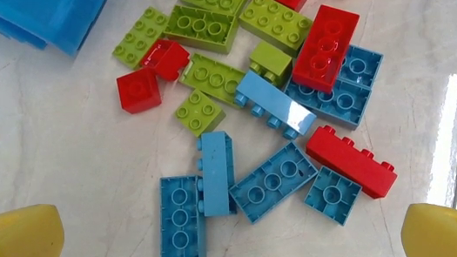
### Would a line sliding down from the top of the photo reach the light blue brick at [287, 170] before the lime green square brick at [198, 113]?
A. yes
B. no
B

### If someone pokes the right side of the lime green square brick at [198, 113] from the camera's perspective, does it slide closer or farther with respect to the light blue brick at [287, 170]?
A. closer
B. farther
B

### Which way does the light blue brick at [287, 170] slide in the picture if it's pulled toward the lime green square brick at [198, 113], left or right?
A. left
B. right
A

